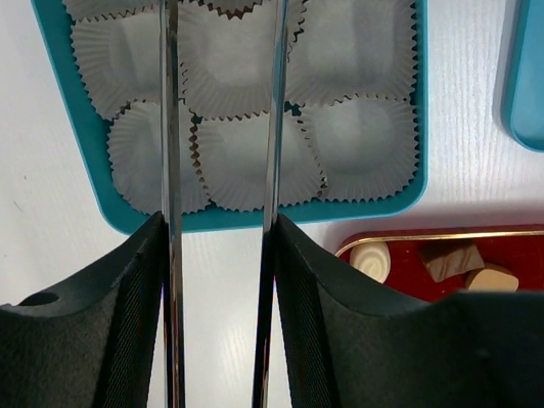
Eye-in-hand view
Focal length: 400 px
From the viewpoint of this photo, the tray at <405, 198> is 0.21 metres away.
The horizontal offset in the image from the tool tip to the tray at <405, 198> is 0.10 metres to the right.
